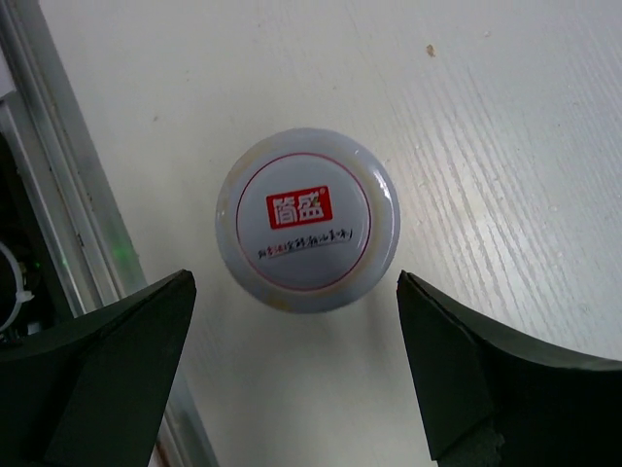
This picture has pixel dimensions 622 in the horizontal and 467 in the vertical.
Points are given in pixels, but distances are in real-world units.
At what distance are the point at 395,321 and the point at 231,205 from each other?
0.127 meters

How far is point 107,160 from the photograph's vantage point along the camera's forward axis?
0.789ft

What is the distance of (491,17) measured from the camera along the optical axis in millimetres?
198

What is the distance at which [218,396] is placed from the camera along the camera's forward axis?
23.3cm

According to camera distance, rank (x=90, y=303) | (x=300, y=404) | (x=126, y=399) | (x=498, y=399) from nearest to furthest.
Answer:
(x=498, y=399) < (x=126, y=399) < (x=300, y=404) < (x=90, y=303)

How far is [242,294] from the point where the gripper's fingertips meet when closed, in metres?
0.088

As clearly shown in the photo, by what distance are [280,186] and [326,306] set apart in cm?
4.2

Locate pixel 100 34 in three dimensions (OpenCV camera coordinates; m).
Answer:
(-0.134, -0.130, 0.239)

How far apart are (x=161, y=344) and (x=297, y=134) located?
3.11 inches

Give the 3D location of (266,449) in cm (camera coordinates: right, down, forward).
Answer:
(-2.7, 12.7, 22.9)

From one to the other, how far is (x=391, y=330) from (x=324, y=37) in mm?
169

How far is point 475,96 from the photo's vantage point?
0.201 metres

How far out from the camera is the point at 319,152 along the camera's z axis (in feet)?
0.400

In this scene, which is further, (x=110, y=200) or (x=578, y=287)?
(x=110, y=200)

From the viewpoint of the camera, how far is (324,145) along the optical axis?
0.122 metres

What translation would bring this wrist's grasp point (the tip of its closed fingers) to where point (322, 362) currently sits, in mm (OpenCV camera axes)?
(13, 55, 72)

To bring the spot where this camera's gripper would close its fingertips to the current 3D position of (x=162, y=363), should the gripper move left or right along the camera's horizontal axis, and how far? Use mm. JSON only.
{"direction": "left", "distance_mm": 40}

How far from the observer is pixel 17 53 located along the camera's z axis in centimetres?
25.2

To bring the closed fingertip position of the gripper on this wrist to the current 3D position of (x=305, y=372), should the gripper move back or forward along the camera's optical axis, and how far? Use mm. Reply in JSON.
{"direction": "forward", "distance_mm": 74}

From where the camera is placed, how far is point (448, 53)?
203 mm

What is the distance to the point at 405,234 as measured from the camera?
0.210m

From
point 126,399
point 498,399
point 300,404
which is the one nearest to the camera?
point 498,399

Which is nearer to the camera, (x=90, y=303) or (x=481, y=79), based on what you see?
(x=481, y=79)

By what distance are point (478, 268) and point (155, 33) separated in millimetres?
236

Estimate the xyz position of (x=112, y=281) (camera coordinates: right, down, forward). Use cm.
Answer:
(-12.9, 2.7, 24.5)

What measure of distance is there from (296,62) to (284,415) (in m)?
0.207
